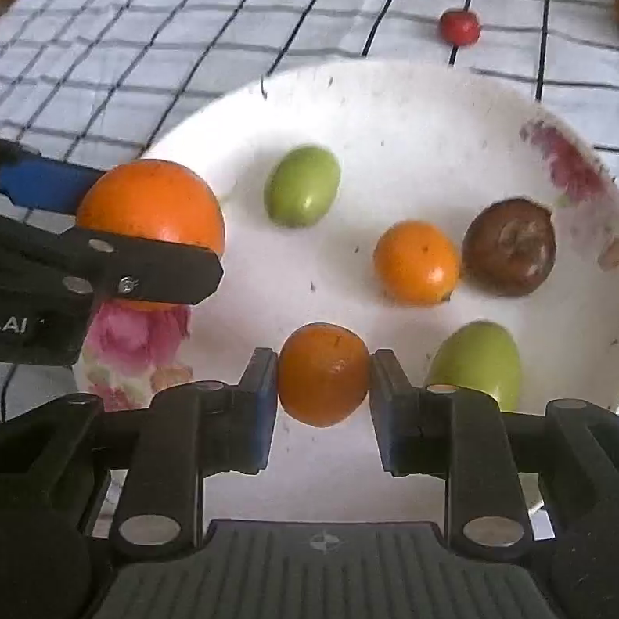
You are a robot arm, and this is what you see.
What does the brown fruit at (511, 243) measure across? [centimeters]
Approximately 3.3 cm.
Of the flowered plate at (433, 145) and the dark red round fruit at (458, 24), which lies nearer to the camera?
The flowered plate.
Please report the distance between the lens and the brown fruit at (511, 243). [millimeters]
Approximately 193 mm.
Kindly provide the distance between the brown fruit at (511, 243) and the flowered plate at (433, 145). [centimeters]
Approximately 6.8 cm.
